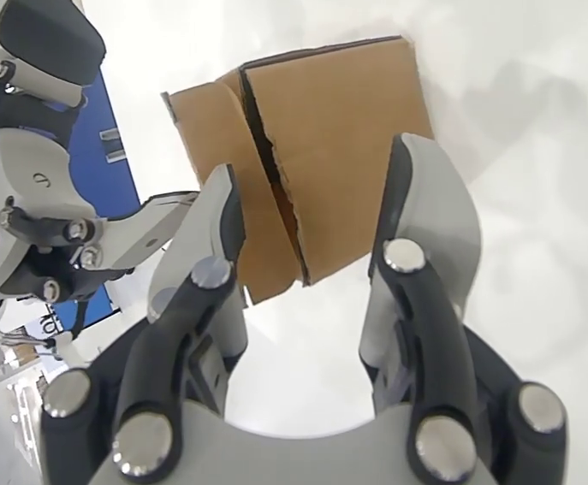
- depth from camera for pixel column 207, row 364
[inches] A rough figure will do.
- 3 inches, roughly.
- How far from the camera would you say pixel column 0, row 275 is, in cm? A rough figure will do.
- Looks like 17 centimetres.
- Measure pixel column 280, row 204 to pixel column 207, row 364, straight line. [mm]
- I'd say 72 millimetres.
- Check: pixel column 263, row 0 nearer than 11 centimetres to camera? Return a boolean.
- false
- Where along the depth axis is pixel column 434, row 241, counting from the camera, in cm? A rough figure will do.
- 9 centimetres from the camera.
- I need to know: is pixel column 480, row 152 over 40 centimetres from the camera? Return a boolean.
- false
